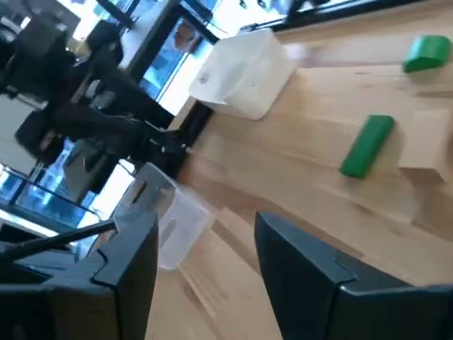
> Taking x as the pixel column, increasing rightward, which object would argmax over x return: the small plain light-wood block located at [434, 127] or the green block located at [359, 161]?
the small plain light-wood block
> If a detector's box for the small plain light-wood block located at [434, 127] landed squarely on the green block located at [359, 161], is the box displaced to the right or left of where it belongs?
left
